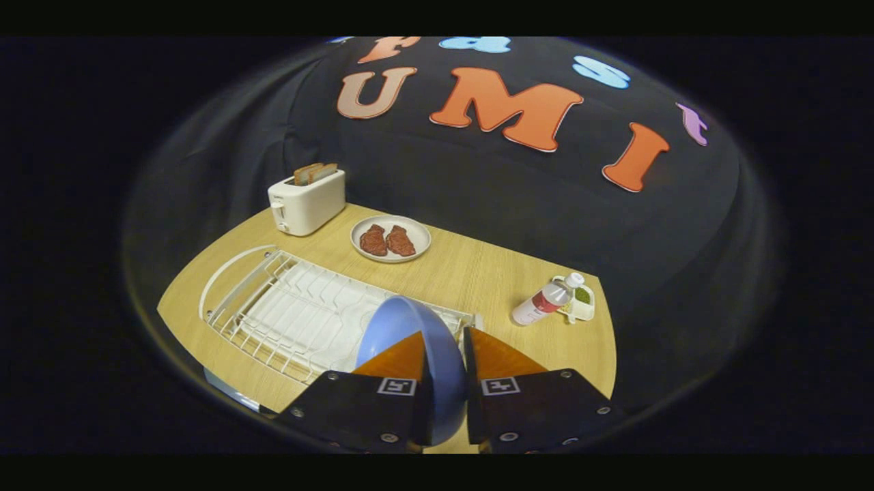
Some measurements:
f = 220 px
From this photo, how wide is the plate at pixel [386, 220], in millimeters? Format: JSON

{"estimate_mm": 201}

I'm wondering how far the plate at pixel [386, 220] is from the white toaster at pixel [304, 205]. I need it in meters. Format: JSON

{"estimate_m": 0.228}

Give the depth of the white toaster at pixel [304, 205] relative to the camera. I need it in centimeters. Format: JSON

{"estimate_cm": 42.1}

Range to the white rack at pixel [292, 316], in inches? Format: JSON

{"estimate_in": 12.9}

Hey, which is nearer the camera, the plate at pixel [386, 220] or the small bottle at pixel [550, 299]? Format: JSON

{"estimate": "small bottle"}

